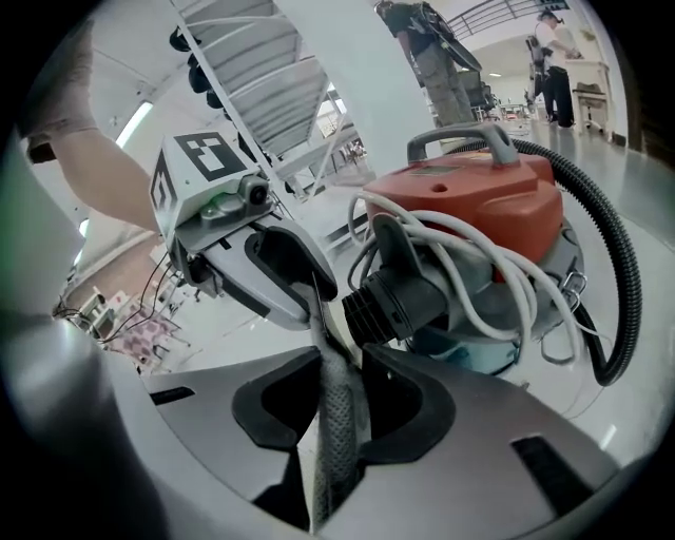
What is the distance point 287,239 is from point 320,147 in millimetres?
748

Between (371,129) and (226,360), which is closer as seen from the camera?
(371,129)

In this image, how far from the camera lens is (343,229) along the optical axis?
900mm

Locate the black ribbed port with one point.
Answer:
[394, 301]

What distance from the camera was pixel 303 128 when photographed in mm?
1378

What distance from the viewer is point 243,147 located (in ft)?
2.347

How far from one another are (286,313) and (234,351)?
1.023 m

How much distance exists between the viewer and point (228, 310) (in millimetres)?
1162

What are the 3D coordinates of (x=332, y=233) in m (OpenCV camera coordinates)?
(-0.061, -0.200, 0.894)

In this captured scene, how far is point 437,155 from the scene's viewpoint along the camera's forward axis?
1.753 ft

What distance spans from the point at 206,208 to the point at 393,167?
2.219 feet

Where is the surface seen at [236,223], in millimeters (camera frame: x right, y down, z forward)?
(-90, -38, 117)

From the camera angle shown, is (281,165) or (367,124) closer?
(367,124)

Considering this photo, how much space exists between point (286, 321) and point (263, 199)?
0.361 ft

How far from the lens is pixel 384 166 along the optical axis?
2.003 ft

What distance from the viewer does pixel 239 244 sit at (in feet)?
0.366

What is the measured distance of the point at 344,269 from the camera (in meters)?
0.896
